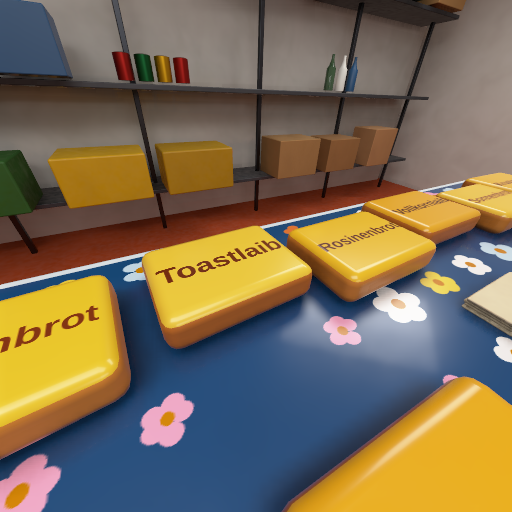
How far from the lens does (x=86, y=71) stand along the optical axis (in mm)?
1749

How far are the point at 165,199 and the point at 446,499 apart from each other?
270.6cm

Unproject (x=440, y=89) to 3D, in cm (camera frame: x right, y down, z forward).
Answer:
(252.4, -227.8, 314.9)

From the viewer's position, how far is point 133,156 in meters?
1.66

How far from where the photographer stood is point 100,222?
2326 mm

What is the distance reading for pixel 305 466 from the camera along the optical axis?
0.30 m

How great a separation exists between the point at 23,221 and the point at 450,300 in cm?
295.7

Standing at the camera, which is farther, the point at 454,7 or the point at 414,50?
the point at 414,50

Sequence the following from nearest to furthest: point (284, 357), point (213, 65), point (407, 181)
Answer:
point (284, 357), point (213, 65), point (407, 181)

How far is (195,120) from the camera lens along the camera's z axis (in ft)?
7.40

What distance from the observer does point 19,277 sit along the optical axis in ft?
5.76

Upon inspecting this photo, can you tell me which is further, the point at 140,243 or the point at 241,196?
the point at 241,196

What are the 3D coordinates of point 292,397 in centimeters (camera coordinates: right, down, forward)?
(5.9, 22.7, 37.0)

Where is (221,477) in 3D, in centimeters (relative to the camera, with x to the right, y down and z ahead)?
(-4.4, 27.9, 29.0)

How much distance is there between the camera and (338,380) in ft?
1.29

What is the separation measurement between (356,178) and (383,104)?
1.02m

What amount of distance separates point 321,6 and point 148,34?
1708 mm

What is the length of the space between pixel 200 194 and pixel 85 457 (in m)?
2.59

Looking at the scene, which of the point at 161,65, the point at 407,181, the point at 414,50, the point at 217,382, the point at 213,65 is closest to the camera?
the point at 217,382

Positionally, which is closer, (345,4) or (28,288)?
(28,288)

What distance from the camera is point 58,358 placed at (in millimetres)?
321

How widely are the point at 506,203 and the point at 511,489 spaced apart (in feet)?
3.41

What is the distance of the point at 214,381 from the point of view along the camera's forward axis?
387 millimetres
